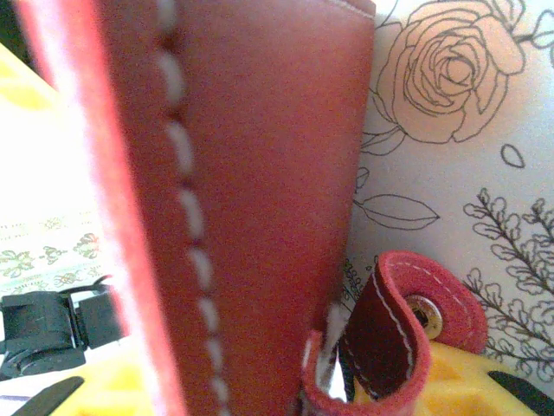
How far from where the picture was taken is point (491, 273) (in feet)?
0.211

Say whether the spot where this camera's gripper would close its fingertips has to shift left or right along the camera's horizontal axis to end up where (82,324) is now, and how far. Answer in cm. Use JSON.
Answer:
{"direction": "left", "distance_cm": 23.4}

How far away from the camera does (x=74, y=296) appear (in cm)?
41.6

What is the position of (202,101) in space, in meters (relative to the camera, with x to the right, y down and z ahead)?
(-0.009, -0.012, 0.040)

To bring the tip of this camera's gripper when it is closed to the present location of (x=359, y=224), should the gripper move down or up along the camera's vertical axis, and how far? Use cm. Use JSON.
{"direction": "up", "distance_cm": 3.1}

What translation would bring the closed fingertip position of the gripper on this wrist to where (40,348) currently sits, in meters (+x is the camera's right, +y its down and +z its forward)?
(-0.250, 0.111, 0.254)

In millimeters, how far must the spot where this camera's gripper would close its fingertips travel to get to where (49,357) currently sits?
382

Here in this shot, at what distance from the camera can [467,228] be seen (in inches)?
2.61

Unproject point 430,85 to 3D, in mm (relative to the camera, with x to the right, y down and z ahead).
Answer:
(30, -24, 66)

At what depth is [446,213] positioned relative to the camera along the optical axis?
0.069m

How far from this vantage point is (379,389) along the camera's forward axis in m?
0.065

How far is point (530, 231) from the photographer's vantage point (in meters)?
0.057

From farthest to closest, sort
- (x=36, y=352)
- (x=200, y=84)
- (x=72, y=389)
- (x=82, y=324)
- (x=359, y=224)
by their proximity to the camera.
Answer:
(x=82, y=324), (x=36, y=352), (x=359, y=224), (x=72, y=389), (x=200, y=84)

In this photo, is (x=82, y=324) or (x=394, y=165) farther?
(x=82, y=324)

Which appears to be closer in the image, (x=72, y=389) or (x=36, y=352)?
(x=72, y=389)

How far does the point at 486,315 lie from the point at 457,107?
0.135ft

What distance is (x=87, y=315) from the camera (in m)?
0.402

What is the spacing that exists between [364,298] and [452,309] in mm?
19

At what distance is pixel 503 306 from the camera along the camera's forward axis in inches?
2.50

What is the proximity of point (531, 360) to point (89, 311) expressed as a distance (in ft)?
1.479

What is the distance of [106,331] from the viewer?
0.409 m

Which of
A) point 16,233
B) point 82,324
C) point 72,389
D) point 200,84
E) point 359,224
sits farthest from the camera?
point 16,233

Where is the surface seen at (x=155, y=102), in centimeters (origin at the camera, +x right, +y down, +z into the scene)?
(-1.3, -1.1, 3.6)

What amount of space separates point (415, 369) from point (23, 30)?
173mm

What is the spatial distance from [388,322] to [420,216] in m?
0.024

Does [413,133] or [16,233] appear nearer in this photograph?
[413,133]

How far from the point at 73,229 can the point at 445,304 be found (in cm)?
75.6
